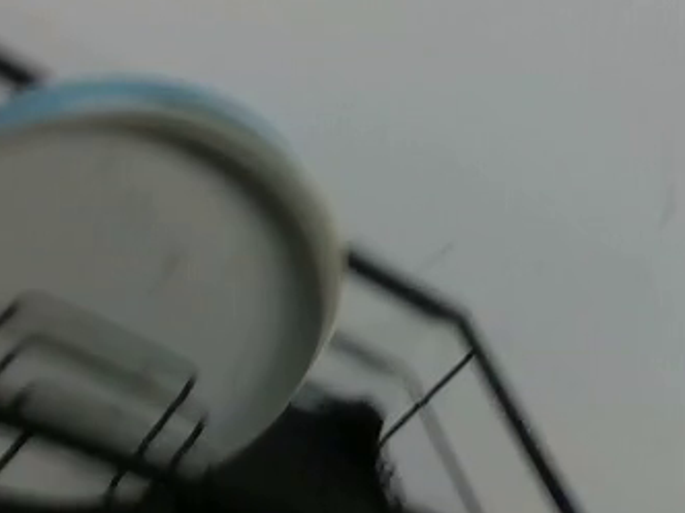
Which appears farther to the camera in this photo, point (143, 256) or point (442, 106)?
point (442, 106)

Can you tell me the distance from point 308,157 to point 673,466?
0.377m

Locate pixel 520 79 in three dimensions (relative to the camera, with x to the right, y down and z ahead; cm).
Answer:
(10.3, -10.2, 72.0)

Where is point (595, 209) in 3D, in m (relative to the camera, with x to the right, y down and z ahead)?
(0.158, -0.030, 0.774)

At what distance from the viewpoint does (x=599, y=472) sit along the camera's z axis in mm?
877

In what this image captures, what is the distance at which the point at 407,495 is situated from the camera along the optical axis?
0.856m

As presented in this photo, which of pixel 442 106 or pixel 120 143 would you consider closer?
pixel 120 143

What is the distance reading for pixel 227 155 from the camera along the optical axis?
0.542 m

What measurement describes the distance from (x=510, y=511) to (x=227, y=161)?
440 millimetres

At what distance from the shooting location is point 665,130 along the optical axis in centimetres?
75.7

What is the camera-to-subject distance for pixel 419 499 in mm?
859

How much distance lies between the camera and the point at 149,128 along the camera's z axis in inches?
20.81

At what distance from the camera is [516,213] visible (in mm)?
762

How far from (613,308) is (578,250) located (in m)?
0.055

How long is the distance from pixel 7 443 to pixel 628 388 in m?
0.449

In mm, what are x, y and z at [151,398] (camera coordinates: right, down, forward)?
(-90, 67, 594)

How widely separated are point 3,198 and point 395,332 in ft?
1.090

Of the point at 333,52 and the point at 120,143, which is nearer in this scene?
the point at 120,143

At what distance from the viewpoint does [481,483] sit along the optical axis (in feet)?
2.837

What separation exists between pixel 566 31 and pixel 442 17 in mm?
76

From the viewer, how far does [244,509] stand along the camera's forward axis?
1.493 ft
